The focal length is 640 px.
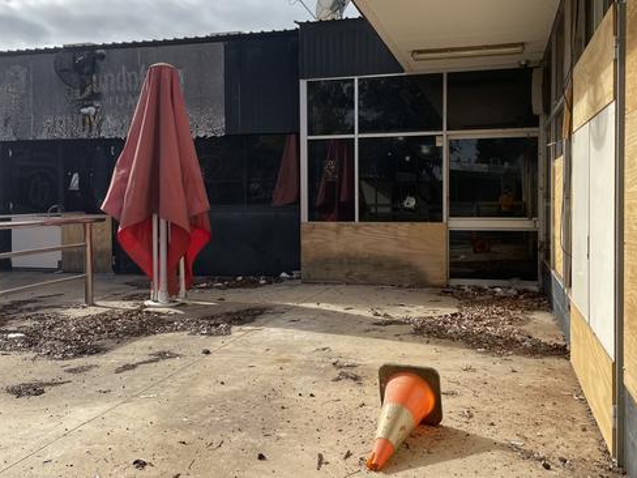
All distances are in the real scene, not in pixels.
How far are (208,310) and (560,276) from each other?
3.77 meters

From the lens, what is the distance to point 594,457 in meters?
3.13

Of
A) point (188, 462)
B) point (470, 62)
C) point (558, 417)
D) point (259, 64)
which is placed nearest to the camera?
point (188, 462)

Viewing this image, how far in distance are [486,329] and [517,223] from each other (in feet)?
9.89

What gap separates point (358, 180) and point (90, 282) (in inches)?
156

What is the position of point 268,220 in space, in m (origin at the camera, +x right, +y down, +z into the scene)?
(-0.80, -0.30, 10.28)

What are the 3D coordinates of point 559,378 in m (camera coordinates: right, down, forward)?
(1.67, 0.97, 4.46)

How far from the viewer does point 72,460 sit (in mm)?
3136

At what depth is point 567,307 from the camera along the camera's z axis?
5316 mm

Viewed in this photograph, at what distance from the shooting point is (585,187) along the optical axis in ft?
12.9

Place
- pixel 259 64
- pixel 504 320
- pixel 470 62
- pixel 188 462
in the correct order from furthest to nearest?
1. pixel 259 64
2. pixel 470 62
3. pixel 504 320
4. pixel 188 462

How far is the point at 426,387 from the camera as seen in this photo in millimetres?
3476

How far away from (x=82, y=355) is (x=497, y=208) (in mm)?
5829

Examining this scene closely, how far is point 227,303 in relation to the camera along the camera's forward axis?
7.77 meters

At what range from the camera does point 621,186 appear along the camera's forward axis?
2.89 m

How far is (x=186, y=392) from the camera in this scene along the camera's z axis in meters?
4.21

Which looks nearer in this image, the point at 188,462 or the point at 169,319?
the point at 188,462

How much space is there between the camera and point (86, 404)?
4010 mm

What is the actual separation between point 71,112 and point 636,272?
33.2 feet

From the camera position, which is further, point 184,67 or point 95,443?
point 184,67

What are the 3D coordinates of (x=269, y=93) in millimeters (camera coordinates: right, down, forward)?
(-764, -2272, 10042)

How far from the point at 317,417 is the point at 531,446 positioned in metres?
1.18

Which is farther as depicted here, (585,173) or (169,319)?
(169,319)
